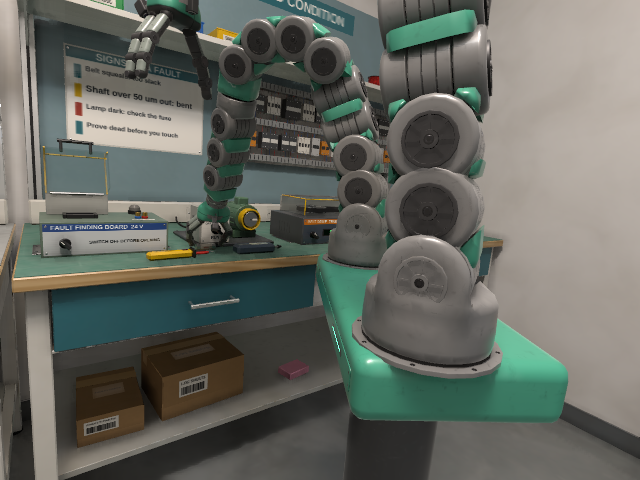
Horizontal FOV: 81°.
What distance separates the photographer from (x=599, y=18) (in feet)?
5.27

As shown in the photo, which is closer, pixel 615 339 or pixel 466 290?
pixel 466 290

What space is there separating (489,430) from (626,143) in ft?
4.46

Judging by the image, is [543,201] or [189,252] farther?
[543,201]

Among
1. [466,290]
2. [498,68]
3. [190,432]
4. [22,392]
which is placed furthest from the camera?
[498,68]

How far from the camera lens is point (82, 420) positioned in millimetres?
1087

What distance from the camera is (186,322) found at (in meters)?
1.03

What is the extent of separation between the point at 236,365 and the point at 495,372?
1135mm

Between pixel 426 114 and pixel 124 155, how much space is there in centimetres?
142.3

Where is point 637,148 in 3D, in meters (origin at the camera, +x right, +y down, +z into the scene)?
(1.300, -0.375, 1.522)

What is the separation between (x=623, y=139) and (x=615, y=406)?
1146mm

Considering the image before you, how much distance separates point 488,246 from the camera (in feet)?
6.16

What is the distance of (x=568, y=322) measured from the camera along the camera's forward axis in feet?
5.74

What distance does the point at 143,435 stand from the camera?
45.97 inches

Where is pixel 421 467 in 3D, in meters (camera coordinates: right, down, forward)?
(0.186, 0.416, 0.681)

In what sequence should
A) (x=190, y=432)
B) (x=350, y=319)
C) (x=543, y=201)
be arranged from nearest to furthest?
1. (x=350, y=319)
2. (x=190, y=432)
3. (x=543, y=201)

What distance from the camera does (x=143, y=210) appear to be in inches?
60.17

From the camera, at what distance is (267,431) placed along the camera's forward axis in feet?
5.04

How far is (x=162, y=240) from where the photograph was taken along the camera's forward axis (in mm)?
1083

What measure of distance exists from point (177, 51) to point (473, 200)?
60.90 inches

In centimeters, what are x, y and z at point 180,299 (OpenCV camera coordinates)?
(-37.7, 16.1, 100.4)

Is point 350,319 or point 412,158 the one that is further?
point 350,319

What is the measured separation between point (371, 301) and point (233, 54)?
64.3 cm
